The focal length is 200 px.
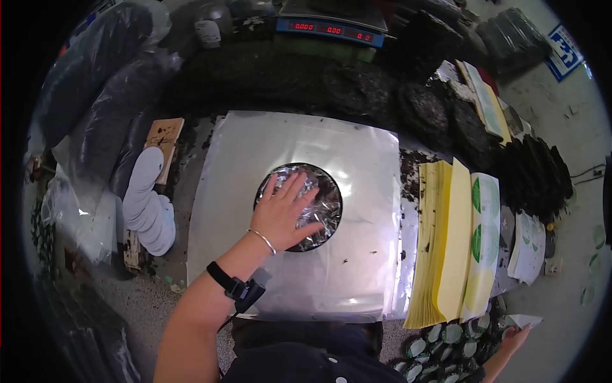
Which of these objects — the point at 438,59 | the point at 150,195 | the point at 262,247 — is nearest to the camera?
the point at 262,247

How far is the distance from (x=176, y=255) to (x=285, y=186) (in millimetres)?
347

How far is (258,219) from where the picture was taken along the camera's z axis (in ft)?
1.13

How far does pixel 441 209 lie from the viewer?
489mm

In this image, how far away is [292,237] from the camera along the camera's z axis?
35.1 cm

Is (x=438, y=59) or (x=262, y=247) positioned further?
(x=438, y=59)

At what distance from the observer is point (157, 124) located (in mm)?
424

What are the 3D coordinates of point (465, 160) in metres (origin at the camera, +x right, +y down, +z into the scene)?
(0.522, -0.144, 0.556)

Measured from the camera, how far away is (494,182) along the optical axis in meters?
0.51

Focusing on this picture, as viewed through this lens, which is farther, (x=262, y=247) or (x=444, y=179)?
(x=444, y=179)

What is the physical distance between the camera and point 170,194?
16.44 inches

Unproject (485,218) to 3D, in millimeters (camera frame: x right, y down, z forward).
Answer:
(550, 61, 485)

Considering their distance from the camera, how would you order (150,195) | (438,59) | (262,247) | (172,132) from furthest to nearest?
(438,59)
(172,132)
(150,195)
(262,247)

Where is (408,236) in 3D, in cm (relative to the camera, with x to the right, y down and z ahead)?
(23.5, 9.7, 48.6)

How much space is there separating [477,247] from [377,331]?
0.41 meters

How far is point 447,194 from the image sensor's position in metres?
0.48

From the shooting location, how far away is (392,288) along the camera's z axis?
447 mm

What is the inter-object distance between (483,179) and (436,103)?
0.31 m

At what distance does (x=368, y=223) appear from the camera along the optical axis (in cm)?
47.1

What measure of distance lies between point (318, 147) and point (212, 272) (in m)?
0.37

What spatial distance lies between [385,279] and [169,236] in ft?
1.82

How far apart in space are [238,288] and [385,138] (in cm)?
51.1

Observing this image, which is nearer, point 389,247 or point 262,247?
point 262,247
